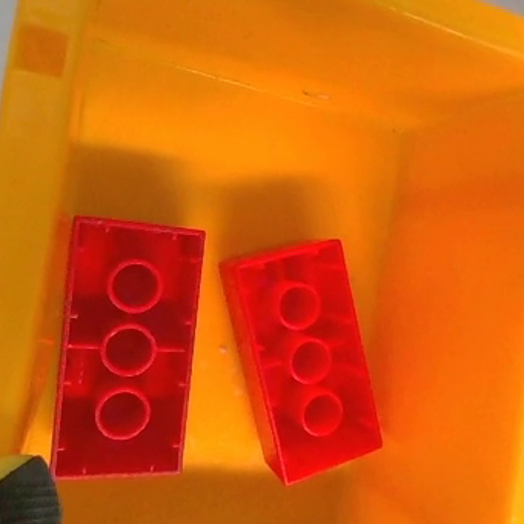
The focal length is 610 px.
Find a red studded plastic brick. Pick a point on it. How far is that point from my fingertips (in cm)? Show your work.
Where the fingertips would meet: pixel (346, 490), depth ≈ 9.4 cm
Red studded plastic brick: pixel (131, 294), depth ≈ 15.2 cm
Ahead = object depth - fingertip depth = 15.2 - 9.4 = 5.8 cm
Right of the fingertips ≈ -5.4 cm
Down from the fingertips ≈ -2.8 cm
Straight-line distance = sqrt(ahead^2 + right^2 + down^2) = sqrt(5.8^2 + (-5.4)^2 + (-2.8)^2) = 8.4 cm
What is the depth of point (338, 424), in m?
0.177
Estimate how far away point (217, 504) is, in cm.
18.7
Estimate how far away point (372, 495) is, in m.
0.194
